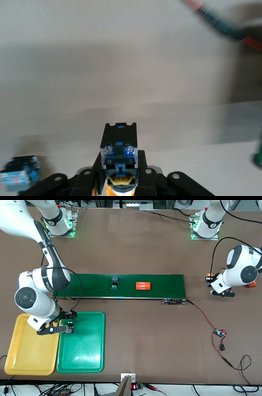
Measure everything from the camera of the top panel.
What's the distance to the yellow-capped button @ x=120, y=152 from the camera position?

About 12.2 cm.

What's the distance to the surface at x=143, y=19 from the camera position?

About 16.5 cm.

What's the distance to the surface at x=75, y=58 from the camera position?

About 18.0 cm.

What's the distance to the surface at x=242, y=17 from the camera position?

About 16.9 cm.

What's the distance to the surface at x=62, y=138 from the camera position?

About 22.9 cm.

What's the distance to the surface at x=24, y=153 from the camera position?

About 23.9 cm.

